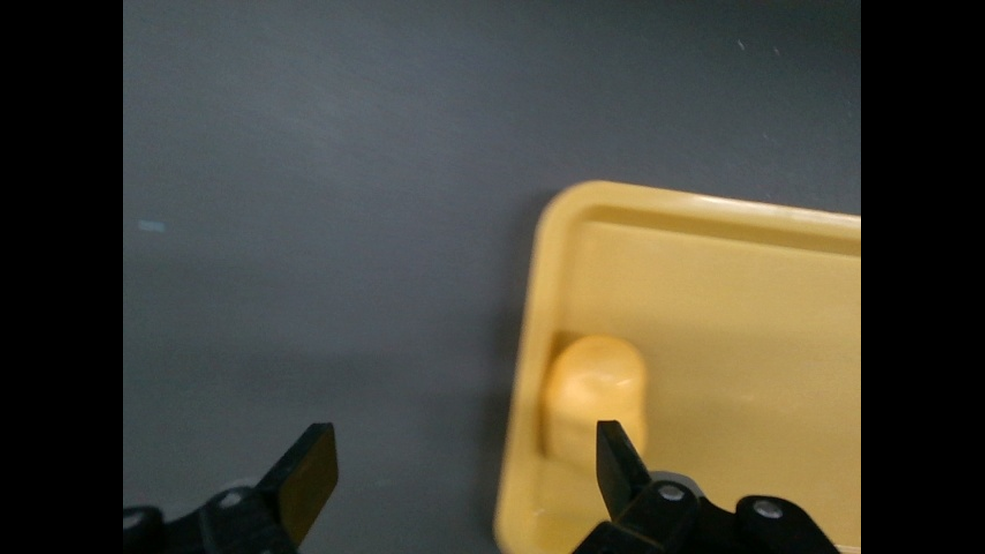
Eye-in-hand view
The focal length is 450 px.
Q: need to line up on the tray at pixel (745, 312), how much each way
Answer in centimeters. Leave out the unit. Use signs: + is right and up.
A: 18.3, 2.9
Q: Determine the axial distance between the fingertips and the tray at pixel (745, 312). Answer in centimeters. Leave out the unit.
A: 14.5
